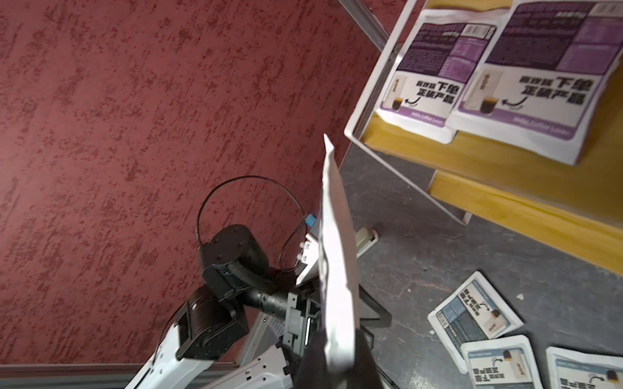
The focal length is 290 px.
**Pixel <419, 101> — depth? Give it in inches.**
10.3 inches

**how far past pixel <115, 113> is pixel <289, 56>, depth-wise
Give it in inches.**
6.0 inches

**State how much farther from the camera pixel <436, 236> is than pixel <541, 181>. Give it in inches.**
15.3 inches

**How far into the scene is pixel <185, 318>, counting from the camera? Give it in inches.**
16.2 inches

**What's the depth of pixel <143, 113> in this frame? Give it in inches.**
24.0 inches

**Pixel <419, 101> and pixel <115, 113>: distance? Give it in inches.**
22.7 inches

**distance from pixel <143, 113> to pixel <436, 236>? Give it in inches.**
24.9 inches

